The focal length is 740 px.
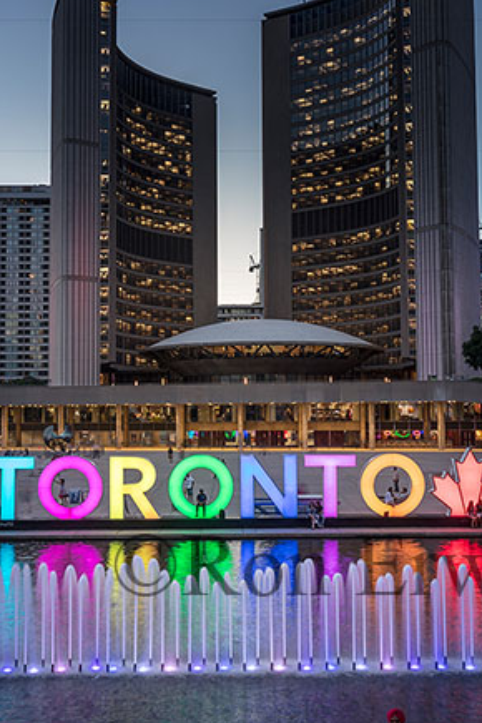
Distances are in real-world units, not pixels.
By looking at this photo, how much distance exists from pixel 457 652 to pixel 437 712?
3.47 metres

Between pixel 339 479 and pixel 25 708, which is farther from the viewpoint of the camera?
pixel 339 479

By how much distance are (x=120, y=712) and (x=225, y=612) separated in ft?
21.2

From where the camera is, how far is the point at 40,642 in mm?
16944

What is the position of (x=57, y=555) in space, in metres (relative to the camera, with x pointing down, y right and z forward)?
(7.17, -6.74, 27.18)

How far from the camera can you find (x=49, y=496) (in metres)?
30.7

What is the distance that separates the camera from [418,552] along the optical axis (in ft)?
90.3

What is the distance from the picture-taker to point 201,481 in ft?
169

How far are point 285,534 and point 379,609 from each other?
34.7 feet

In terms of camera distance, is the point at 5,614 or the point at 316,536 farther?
the point at 316,536

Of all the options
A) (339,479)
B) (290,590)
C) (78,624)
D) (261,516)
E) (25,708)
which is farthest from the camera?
(339,479)

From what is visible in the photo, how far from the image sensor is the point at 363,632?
58.1ft

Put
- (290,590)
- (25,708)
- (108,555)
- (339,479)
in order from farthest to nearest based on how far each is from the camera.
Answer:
(339,479) > (108,555) > (290,590) > (25,708)

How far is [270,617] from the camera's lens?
741 inches

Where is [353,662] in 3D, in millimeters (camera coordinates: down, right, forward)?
(6368, 2367, 15647)

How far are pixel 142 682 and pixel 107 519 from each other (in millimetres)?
18080

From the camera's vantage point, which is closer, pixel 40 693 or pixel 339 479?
pixel 40 693

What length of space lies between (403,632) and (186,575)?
26.7 feet

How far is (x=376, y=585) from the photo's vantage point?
22.0 meters

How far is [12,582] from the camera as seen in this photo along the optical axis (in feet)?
75.6

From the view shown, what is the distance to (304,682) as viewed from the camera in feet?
48.2

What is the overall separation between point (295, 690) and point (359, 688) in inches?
49.0

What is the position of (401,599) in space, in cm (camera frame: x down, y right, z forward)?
(665, 447, 2066)
